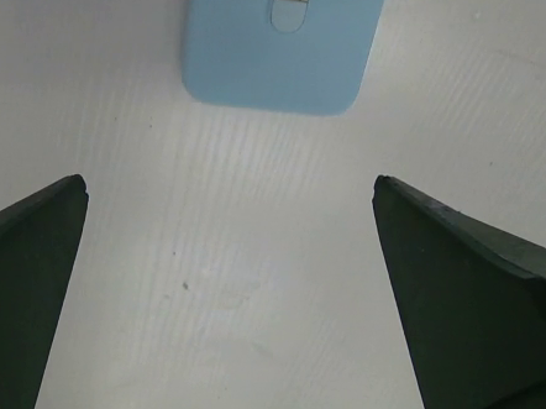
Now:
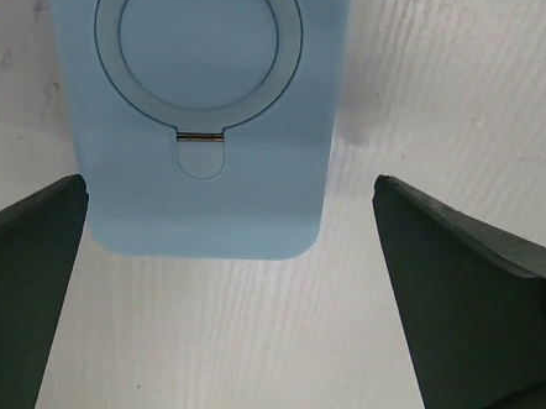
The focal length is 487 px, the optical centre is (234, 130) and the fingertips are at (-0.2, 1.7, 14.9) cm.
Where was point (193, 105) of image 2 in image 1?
out of view
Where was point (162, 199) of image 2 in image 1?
[250, 49]
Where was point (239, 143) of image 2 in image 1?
[317, 6]
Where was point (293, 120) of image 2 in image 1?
out of view
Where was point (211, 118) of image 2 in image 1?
out of view
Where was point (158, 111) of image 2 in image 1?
out of view
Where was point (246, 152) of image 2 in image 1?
[321, 15]
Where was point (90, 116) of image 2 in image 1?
out of view
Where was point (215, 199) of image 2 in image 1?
[290, 52]
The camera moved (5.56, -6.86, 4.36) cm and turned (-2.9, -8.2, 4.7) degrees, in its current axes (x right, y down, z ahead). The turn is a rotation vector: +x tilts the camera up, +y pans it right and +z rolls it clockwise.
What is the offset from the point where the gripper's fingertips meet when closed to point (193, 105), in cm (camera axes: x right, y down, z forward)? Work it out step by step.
Match in image 1: out of view, so can't triangulate
Depth ≈ 13.9 cm
Right of the camera = (x - centre x) × depth / focal length = (193 - 234) × 13.9 / 487 = -1.2 cm
Down from the camera = (y - centre y) × depth / focal length = (105 - 130) × 13.9 / 487 = -0.7 cm
Offset = (right, down, depth) - fingertips = (-1.2, -0.7, 13.9) - (-0.2, 1.7, 14.9) = (-1.0, -2.4, -1.0) cm
If I closed now, would that point be between the fingertips? no
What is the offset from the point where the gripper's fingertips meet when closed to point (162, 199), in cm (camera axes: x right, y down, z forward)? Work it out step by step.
Match in image 1: (250, 49)
Lens distortion: small
Corrected for the turn = (250, 49) rotated by (2.9, 8.2, -4.7) degrees = (313, 18)
Disparity in y = 18 - 199 = -181 px
Pixels from centre = 18 - 130 = -112 px
Depth = (focal length × move down - pixels from centre × move ahead) / disparity = (487 × (-6.86) - (-112) × 4.36) / (-181) = (-3340.82 - (-488.32)) / (-181) = -2852.5 / (-181) = 15.8 cm
Right of the camera = (x - centre x) × depth / focal length = (162 - 234) × 15.8 / 487 = -2.3 cm
Down from the camera = (y - centre y) × depth / focal length = (199 - 130) × 15.8 / 487 = 2.2 cm
Offset = (right, down, depth) - fingertips = (-2.3, 2.2, 15.8) - (-0.2, 1.7, 14.9) = (-2.1, 0.5, 0.9) cm
If I closed now, would that point be between the fingertips? maybe
